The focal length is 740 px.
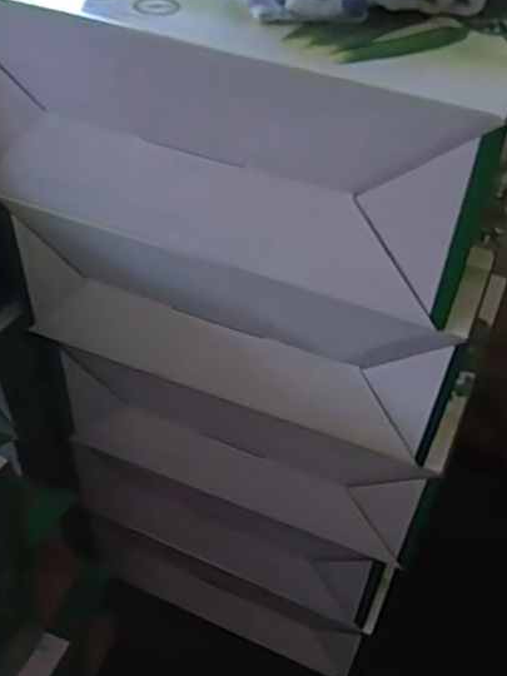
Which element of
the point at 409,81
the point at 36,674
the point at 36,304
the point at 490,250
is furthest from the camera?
the point at 36,674

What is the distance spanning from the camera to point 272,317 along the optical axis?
0.53 metres

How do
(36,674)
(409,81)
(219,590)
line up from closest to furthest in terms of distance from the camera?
(409,81), (36,674), (219,590)

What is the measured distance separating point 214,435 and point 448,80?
38.6 centimetres

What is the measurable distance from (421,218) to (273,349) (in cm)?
18.1

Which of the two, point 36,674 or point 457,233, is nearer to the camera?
point 457,233

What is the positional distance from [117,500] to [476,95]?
54.6 centimetres

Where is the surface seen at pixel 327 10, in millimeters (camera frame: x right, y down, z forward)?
(40, -175, 412)

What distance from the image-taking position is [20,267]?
1.943ft

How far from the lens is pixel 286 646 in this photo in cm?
81.7

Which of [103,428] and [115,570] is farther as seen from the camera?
[115,570]

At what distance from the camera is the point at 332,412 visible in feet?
1.90

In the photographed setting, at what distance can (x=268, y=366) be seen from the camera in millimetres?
589

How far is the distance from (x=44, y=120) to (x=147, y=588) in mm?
552

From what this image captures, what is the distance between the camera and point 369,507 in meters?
0.62

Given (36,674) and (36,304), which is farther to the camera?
(36,674)

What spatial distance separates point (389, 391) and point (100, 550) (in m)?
0.45

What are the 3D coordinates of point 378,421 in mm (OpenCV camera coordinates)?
(94, 63, 556)

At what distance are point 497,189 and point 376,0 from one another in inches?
8.29

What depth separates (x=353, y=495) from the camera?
62.2cm

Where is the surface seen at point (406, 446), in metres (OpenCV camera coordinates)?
(0.113, 0.080, 0.547)

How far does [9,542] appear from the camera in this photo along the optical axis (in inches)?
22.38

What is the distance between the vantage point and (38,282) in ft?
1.96
